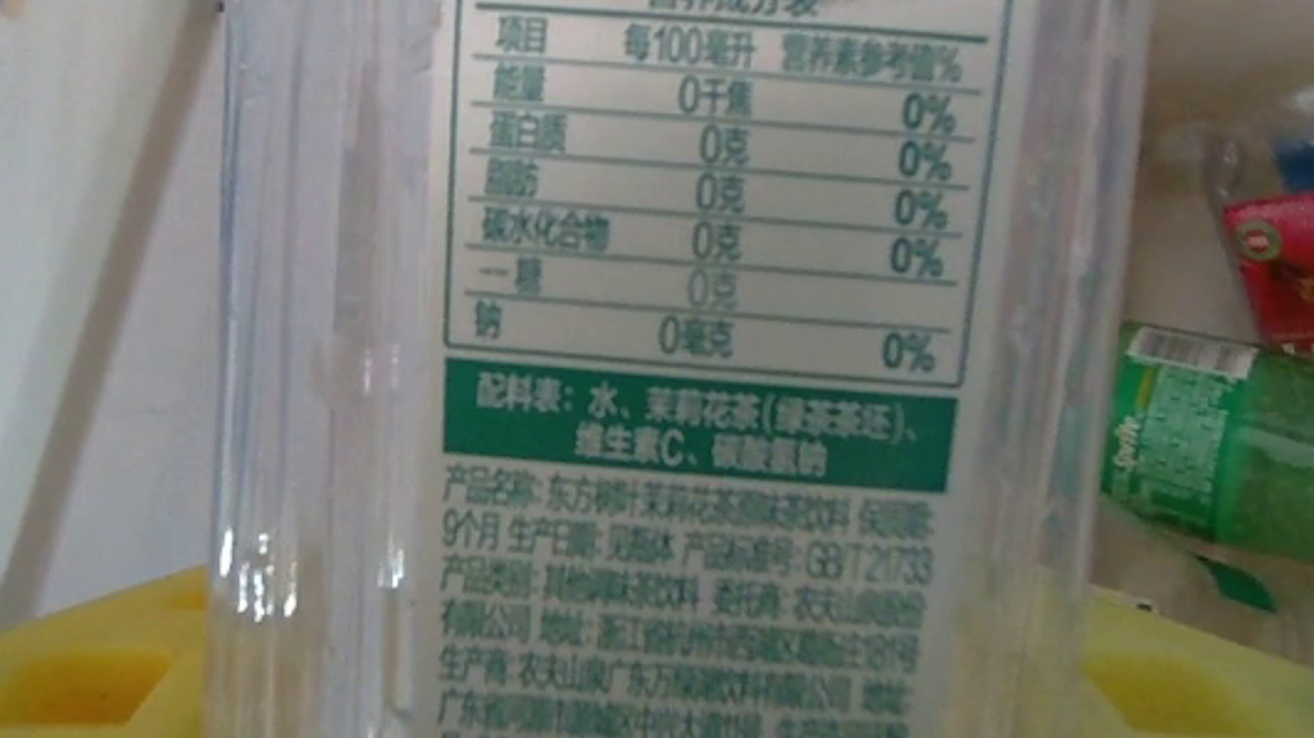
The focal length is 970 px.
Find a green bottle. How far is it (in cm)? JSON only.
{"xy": [1251, 447], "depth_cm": 26.8}
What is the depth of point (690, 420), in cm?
6.0
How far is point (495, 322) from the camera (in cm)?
6.1
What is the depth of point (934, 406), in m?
0.059
